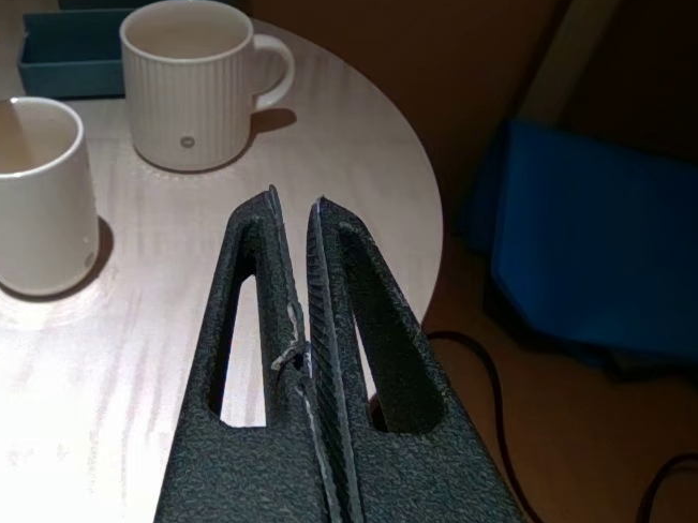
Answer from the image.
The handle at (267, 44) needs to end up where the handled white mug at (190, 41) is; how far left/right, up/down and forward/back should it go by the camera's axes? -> left: 0.056 meters, up: 0.010 meters, forward: 0.028 meters
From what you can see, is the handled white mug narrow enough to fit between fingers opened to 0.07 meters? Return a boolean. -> false
